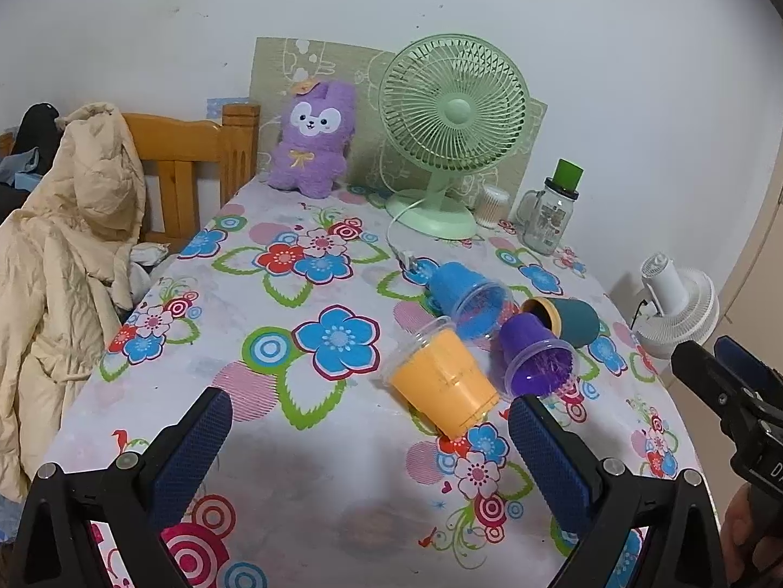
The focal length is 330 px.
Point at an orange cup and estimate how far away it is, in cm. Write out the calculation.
Pixel: (434, 372)
Opposite edges: (412, 404), (473, 358)
Size in the image = √((473 − 412)² + (404 − 358)²) = 76 px
Actual size ≈ 5.9 cm
Distance from the camera = focal length × actual size / size in the image = 330 × 5.9 / 76 = 25.6 cm
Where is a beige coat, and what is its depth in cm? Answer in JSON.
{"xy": [97, 198], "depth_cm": 44.0}
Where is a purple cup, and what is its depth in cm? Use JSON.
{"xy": [549, 370], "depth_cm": 30.7}
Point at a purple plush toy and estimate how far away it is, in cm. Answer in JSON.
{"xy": [308, 159], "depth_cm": 53.6}
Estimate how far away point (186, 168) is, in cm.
60.3
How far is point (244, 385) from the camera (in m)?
0.255
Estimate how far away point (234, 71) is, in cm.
51.7
